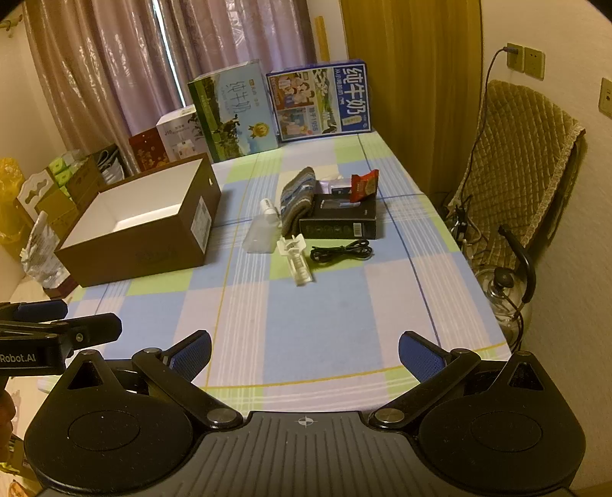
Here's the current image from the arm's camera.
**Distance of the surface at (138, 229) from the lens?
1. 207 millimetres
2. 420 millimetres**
2

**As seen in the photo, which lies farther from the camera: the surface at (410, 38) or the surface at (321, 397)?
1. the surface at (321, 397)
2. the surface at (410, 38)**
2

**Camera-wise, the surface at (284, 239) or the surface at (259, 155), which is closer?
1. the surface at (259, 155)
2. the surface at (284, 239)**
2

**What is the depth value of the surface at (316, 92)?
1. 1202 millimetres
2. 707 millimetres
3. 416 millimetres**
2

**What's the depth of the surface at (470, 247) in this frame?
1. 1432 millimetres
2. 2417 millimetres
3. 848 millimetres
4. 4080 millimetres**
3

